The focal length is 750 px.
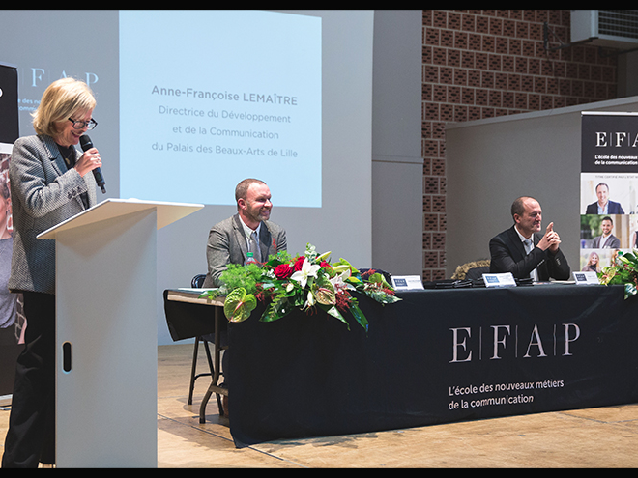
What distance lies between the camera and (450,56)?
30.3ft

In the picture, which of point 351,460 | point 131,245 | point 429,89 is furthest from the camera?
point 429,89

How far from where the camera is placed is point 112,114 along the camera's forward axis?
5870mm

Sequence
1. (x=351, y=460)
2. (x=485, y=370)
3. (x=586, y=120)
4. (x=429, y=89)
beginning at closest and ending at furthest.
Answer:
(x=351, y=460), (x=485, y=370), (x=586, y=120), (x=429, y=89)

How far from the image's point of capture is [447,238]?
30.6ft

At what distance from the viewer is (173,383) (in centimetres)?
471

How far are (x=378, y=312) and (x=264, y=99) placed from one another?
3.46 meters

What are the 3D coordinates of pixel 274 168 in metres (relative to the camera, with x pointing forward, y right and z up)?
(6.38, -0.38, 0.60)

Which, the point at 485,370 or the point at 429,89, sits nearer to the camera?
the point at 485,370

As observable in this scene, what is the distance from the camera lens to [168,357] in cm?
583

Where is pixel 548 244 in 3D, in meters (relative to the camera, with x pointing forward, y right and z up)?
(4.19, 1.27, -0.03)

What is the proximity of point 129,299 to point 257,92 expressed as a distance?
14.6 ft

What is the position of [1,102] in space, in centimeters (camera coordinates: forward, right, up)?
(400, -171, 73)

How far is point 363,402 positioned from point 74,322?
5.21 ft

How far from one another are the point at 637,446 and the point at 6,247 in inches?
125

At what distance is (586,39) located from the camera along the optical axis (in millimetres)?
9259

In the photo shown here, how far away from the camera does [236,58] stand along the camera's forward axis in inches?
249

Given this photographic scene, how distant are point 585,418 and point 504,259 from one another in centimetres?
107

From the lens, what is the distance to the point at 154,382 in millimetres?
2174

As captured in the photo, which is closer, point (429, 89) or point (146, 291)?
point (146, 291)

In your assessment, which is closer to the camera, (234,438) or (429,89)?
(234,438)

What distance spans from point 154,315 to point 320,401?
4.03 ft

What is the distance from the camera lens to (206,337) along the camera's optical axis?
13.5 feet
